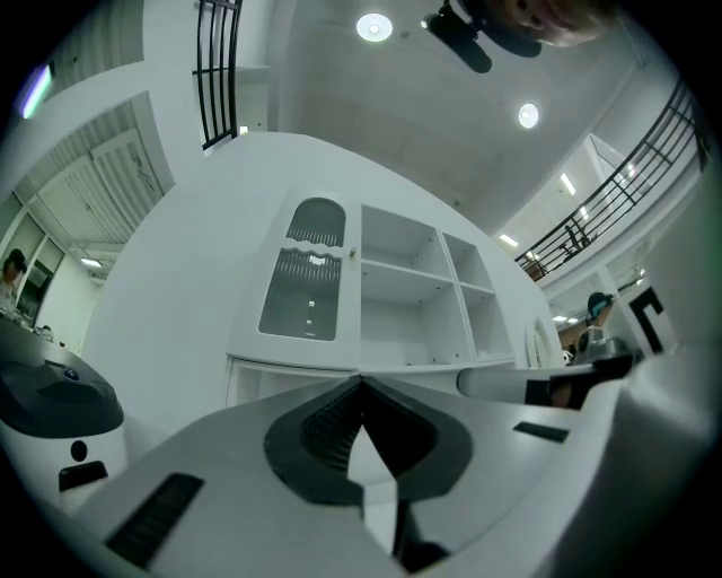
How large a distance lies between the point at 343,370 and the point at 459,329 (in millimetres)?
439

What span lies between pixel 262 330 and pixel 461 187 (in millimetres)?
4886

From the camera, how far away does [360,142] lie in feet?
9.705

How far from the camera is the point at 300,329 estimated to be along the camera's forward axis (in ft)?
1.235

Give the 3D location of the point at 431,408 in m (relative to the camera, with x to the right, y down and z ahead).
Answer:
(0.031, 0.052, 0.063)

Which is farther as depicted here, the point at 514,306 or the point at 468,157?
the point at 468,157

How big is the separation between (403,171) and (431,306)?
3.959 metres

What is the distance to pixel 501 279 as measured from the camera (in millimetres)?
1249

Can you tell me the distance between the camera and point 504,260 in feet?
4.882

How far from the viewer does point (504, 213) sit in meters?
3.444

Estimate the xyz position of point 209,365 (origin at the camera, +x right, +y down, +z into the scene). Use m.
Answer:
(-0.542, 0.268, 0.462)

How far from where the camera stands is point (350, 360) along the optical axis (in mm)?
367

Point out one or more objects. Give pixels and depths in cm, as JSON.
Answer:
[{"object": "cabinet door", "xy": [304, 271], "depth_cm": 44.8}, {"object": "open shelves", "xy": [405, 295], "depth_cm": 71.5}, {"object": "small knob", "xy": [352, 254], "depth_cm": 50.0}]

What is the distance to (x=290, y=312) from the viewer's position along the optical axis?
38.8cm

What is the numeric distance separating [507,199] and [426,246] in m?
4.560

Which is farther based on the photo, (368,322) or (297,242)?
(368,322)

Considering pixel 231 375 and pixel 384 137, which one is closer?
pixel 231 375

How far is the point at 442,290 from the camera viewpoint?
66.6 centimetres
